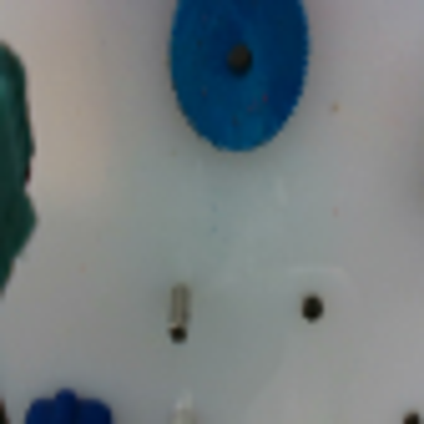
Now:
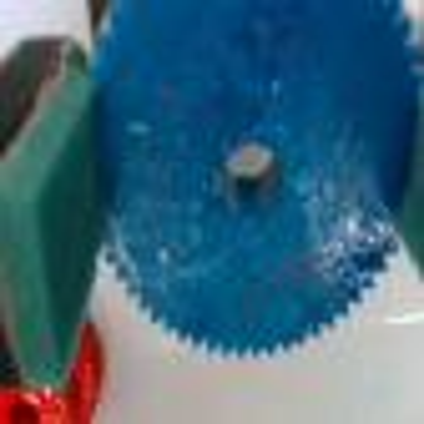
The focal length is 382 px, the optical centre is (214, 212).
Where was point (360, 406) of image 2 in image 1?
out of view
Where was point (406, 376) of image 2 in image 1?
out of view
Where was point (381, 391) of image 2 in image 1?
out of view
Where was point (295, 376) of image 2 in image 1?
out of view
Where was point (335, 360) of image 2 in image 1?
out of view
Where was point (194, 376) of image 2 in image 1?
out of view
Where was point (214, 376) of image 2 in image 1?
out of view
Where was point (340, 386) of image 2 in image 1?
out of view
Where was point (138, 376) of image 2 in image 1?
out of view
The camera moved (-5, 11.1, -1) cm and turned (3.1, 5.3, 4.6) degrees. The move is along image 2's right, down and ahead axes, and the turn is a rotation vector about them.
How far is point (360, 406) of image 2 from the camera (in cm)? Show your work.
In image 1: out of view, so can't triangulate
Depth ≈ 36.0 cm
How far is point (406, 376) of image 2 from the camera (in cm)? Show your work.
In image 1: out of view, so can't triangulate
Depth ≈ 36.4 cm
